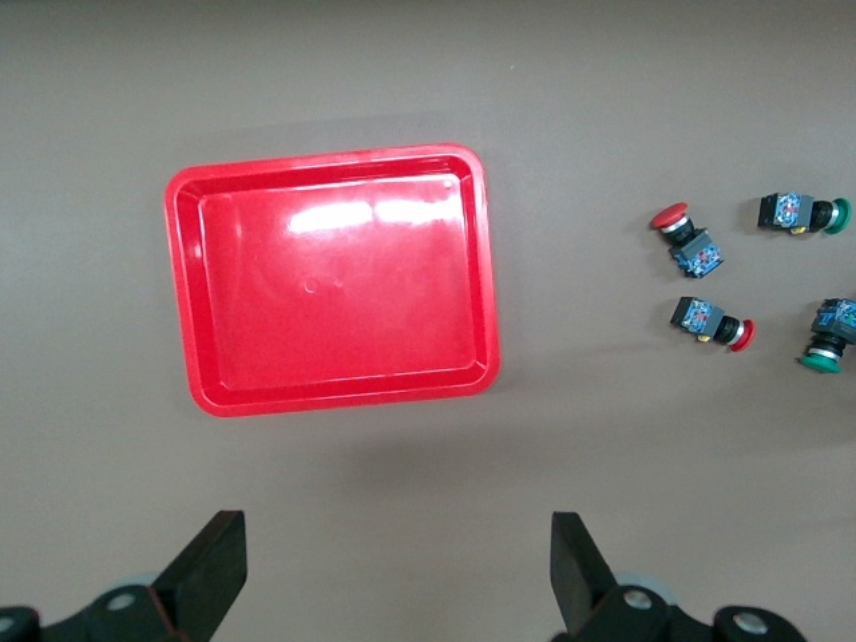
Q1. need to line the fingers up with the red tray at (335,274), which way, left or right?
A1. left

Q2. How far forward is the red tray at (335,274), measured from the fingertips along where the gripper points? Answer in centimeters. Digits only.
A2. 41.3

